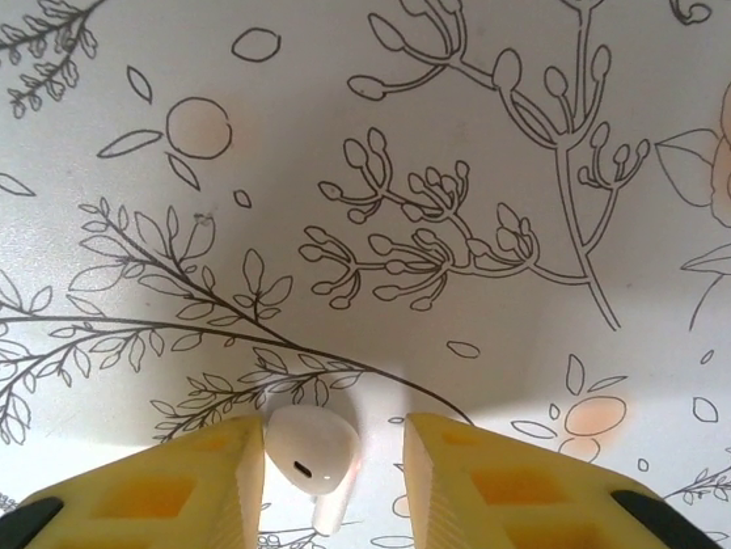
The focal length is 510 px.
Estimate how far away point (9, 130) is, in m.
0.069
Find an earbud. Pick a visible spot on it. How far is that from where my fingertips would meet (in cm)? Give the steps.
Where the fingertips would meet: pixel (335, 438), depth ~ 9.3 cm
Earbud: pixel (312, 446), depth ~ 9.5 cm
Ahead = object depth - fingertip depth = 9.5 - 9.3 = 0.2 cm
Right of the fingertips ~ -0.4 cm
Down from the fingertips ~ 0.2 cm
Straight-line distance = sqrt(ahead**2 + right**2 + down**2) = sqrt(0.2**2 + (-0.4)**2 + 0.2**2) = 0.5 cm
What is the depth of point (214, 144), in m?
0.072
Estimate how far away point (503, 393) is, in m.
0.098
